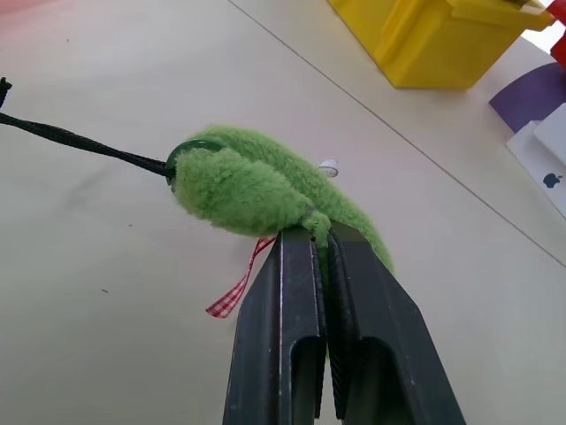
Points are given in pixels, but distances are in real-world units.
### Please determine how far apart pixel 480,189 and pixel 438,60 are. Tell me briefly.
About 0.119 m, straight-line.

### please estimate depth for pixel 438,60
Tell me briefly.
Maybe 0.294 m.

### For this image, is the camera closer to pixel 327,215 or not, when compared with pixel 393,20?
Yes.

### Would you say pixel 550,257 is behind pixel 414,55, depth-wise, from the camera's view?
No.

